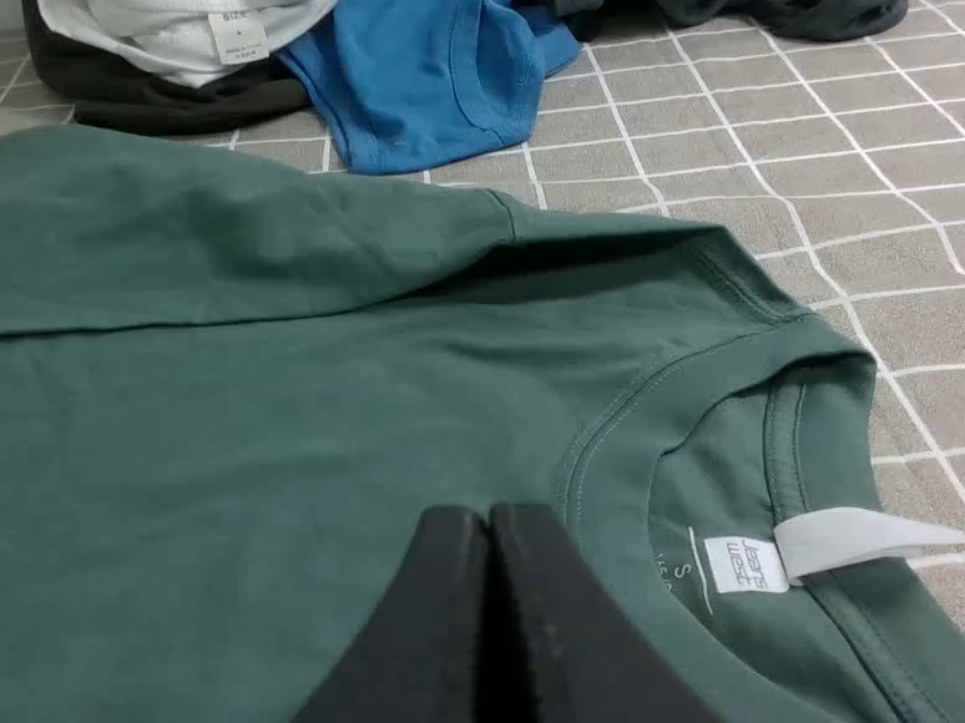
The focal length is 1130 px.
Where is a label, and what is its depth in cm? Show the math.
Position in the image: (746, 562)
Endpoints: (710, 564), (781, 564)
Size in pixels = 781 - 710 = 71 px
Real size ~ 2.0 cm
Depth = focal length * real size / size in pixels = 1130 * 2.0 / 71 = 31.8 cm
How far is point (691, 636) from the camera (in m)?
0.303
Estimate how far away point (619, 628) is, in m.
0.089
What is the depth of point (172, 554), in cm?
34.6
